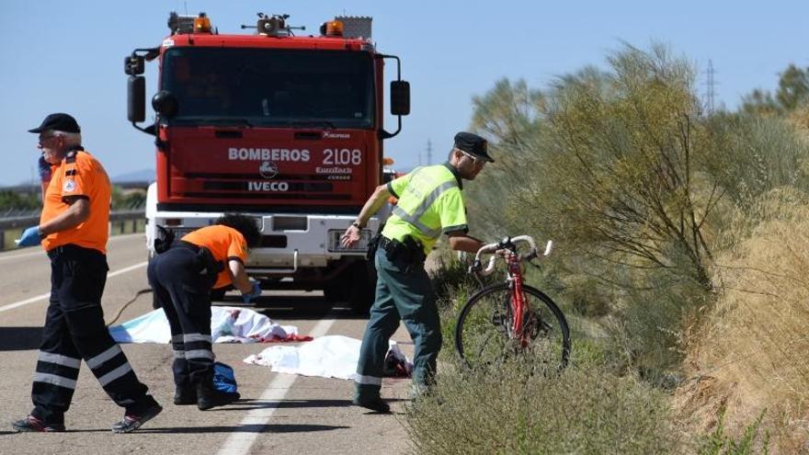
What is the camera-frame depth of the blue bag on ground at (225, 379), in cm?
1929.7
